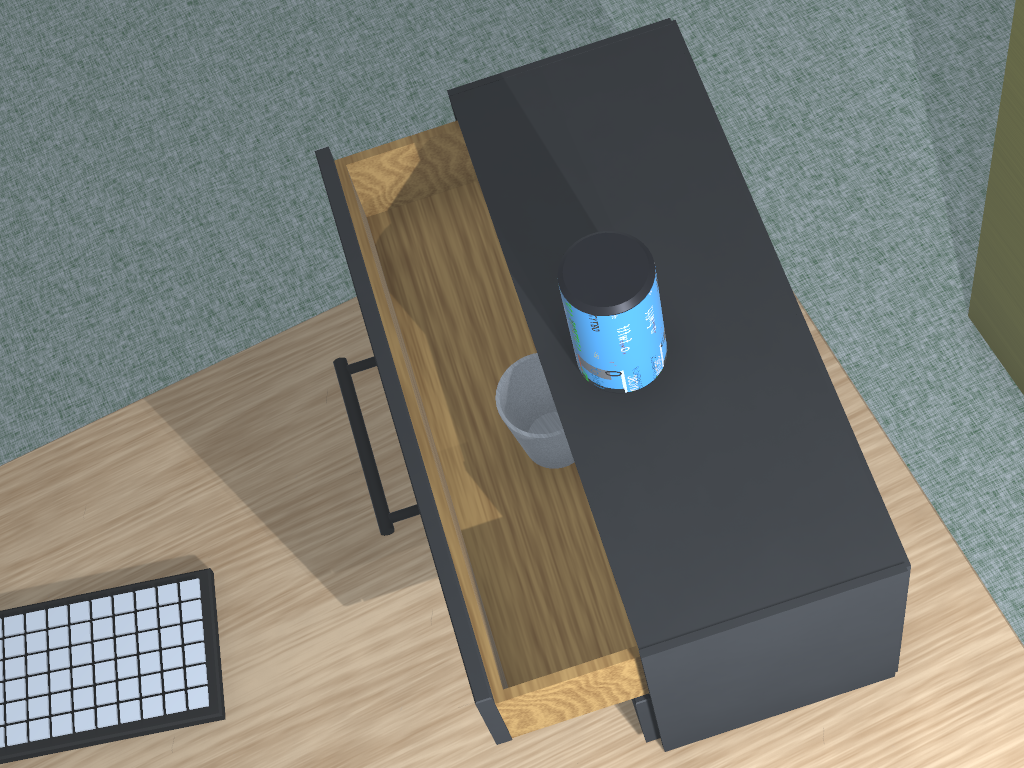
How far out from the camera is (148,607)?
152.7 cm

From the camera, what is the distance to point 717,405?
1.307 m

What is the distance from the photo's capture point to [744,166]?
2.443 metres

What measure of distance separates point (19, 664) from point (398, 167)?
516mm

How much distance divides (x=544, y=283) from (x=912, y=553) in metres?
0.375

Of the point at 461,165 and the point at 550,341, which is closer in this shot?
the point at 550,341

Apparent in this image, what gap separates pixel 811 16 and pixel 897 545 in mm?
1448

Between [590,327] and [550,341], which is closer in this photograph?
[590,327]

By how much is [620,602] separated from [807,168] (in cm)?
119.8

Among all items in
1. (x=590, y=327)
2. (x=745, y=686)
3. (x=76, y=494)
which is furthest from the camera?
(x=76, y=494)

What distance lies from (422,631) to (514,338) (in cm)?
25.1

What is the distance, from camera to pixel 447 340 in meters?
1.485

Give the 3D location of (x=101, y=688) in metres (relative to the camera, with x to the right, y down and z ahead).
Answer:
(-0.334, 0.248, 1.497)

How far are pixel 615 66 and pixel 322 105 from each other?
3.924 ft

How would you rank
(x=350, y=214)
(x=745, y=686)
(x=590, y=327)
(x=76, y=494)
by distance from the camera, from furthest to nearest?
(x=76, y=494)
(x=350, y=214)
(x=745, y=686)
(x=590, y=327)

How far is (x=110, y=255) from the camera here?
2.525m

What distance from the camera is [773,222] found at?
2.397m

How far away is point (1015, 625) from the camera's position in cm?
210.4

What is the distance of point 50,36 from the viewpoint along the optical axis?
2.724 meters

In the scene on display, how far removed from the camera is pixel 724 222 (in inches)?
54.16

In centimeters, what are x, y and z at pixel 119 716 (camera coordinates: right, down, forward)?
(-31.8, 26.9, 148.7)

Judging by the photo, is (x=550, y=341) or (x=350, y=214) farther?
(x=350, y=214)

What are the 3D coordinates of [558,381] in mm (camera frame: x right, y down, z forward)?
(34, -2, 1334)
